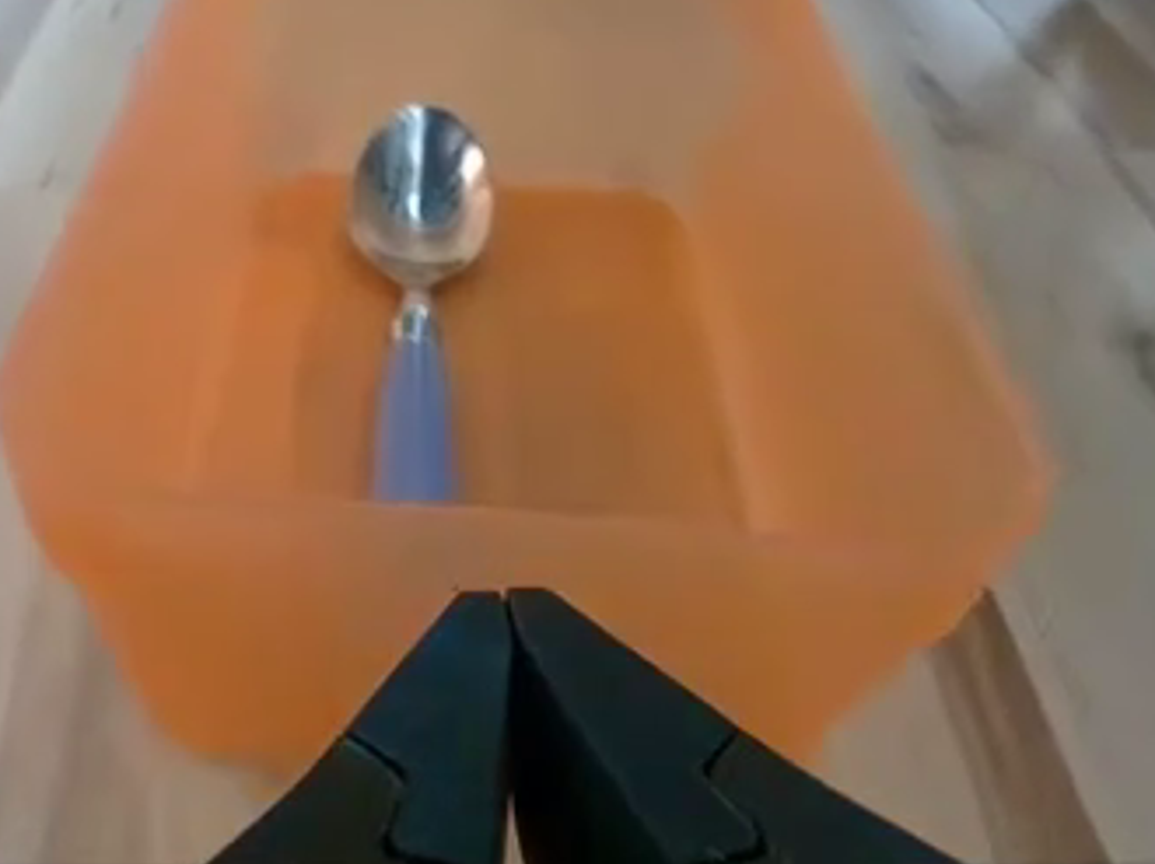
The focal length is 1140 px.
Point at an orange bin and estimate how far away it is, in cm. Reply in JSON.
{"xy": [757, 473], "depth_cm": 22.2}
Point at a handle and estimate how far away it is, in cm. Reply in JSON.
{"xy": [414, 459], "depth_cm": 21.4}
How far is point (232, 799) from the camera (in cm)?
17.2
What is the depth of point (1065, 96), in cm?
35.1
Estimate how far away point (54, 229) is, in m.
0.272
